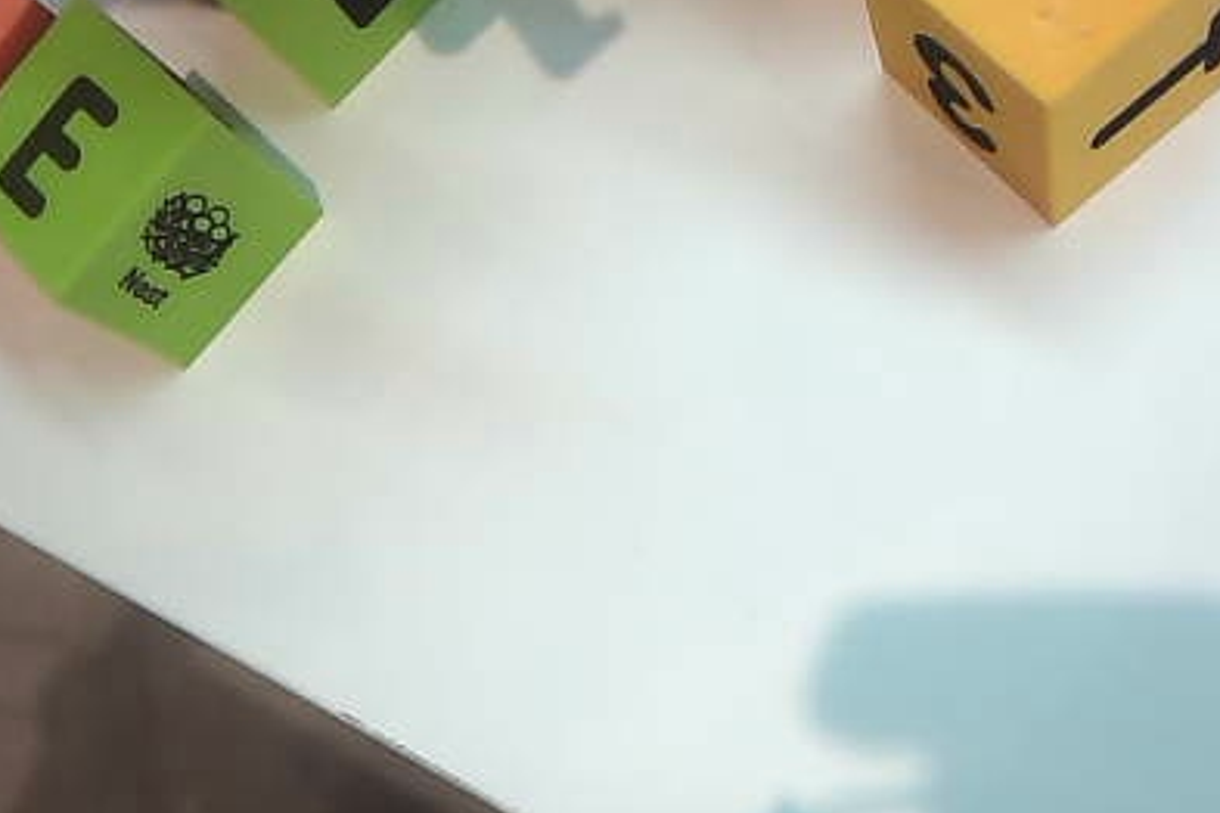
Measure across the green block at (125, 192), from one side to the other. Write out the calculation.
Real size ≈ 5.2 cm
Opposite edges: (48, 287), (204, 98)
Apparent size = √((204 - 48)² + (287 - 98)²) = 245 px
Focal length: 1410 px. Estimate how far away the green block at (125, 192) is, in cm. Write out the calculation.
Distance from the camera = focal length · real size / apparent size = 1410 · 5.2 / 245 = 29.9 cm
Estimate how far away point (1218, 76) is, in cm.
25.7
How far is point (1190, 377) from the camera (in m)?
0.257
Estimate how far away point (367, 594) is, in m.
0.311
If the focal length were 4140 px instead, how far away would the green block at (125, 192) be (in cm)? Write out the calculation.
Distance from the camera = focal length · real size / apparent size = 4140 · 5.2 / 245 = 87.9 cm
